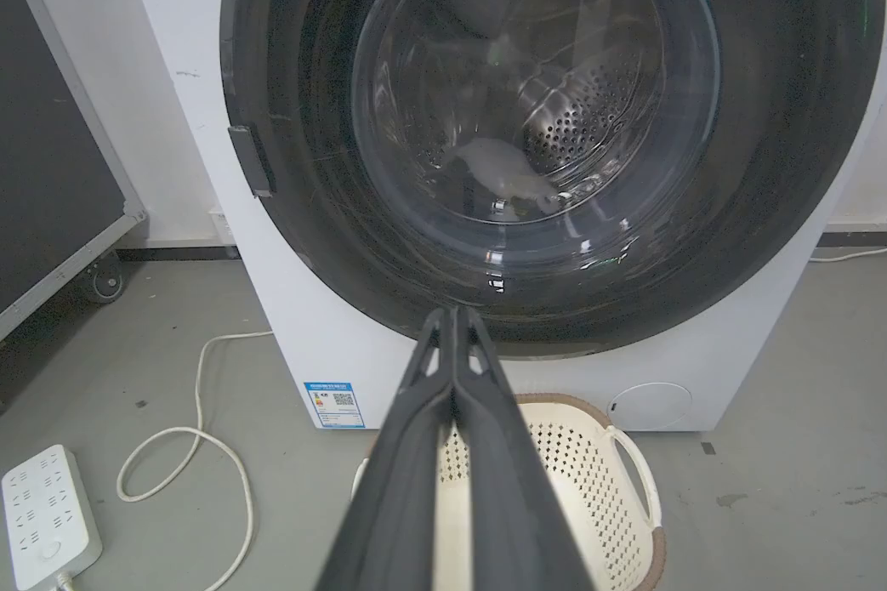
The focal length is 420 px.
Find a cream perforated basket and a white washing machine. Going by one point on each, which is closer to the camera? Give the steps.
Cream perforated basket: pixel (616, 526), depth ≈ 47.5 cm
White washing machine: pixel (562, 162), depth ≈ 41.4 cm
Depths: 41.4 < 47.5
Closer to the camera: white washing machine
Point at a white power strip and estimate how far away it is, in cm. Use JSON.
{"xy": [56, 548], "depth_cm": 53.2}
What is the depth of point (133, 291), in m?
1.075
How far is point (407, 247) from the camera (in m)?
0.428
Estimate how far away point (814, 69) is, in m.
0.276
